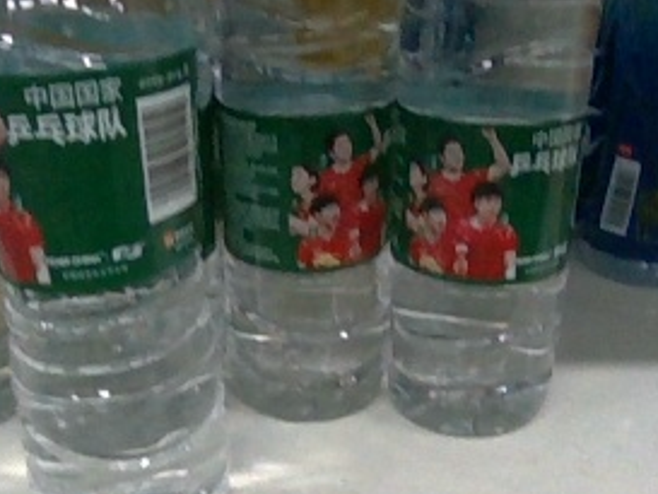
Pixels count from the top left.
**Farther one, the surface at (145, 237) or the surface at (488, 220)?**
the surface at (488, 220)

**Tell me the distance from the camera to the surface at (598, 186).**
0.479 metres

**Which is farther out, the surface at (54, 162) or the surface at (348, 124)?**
the surface at (348, 124)

